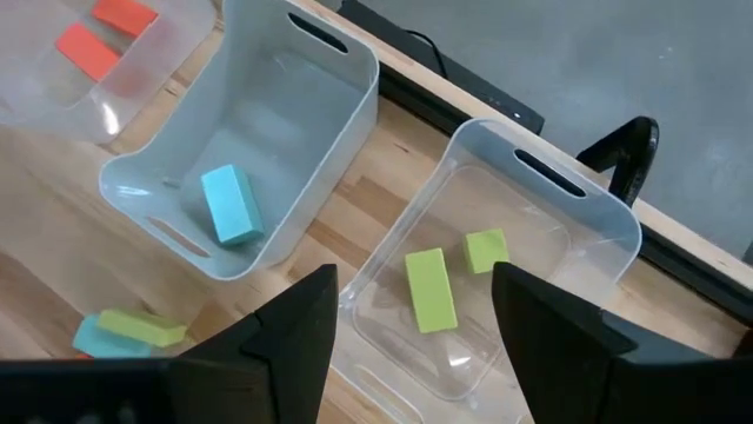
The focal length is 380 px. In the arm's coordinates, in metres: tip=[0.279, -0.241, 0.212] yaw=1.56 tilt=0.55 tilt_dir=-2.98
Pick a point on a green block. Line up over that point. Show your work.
Green block: at (432, 302)
Spot straight below the gripper: (424, 281)
Error right in the image ≈ 0.005 m
Error up in the image ≈ -0.016 m
Image right, in the arm's axes = (cos(yaw), sin(yaw)) = (cos(1.56), sin(1.56)) = (0.011, 1.000)
Image up, in the arm's axes = (-sin(yaw), cos(yaw)) = (-1.000, 0.011)
Move = error right × image right + error up × image up = 0.005 × (0.011, 1.000) + (-0.016) × (-1.000, 0.011) = (0.016, 0.005) m
New position = tip + move = (0.279, -0.241) + (0.016, 0.005) = (0.295, -0.236) m
Distance to move = √(0.016² + 0.005²) = 0.017 m
Already lined up (within 0.02 m)? 0.017 < 0.02, so yes
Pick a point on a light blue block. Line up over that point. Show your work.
Light blue block: at (228, 193)
Spot straight below the gripper: (424, 281)
Error right in the image ≈ -0.160 m
Error up in the image ≈ 0.070 m
Image right, in the arm's axes = (cos(yaw), sin(yaw)) = (cos(1.56), sin(1.56)) = (0.011, 1.000)
Image up, in the arm's axes = (-sin(yaw), cos(yaw)) = (-1.000, 0.011)
Move = error right × image right + error up × image up = -0.160 × (0.011, 1.000) + 0.070 × (-1.000, 0.011) = (-0.072, -0.159) m
New position = tip + move = (0.279, -0.241) + (-0.072, -0.159) = (0.207, -0.400) m
Distance to move = √((-0.072)² + (-0.159)²) = 0.175 m
Already lined up (within 0.02 m)? 0.175 ≥ 0.02, so no
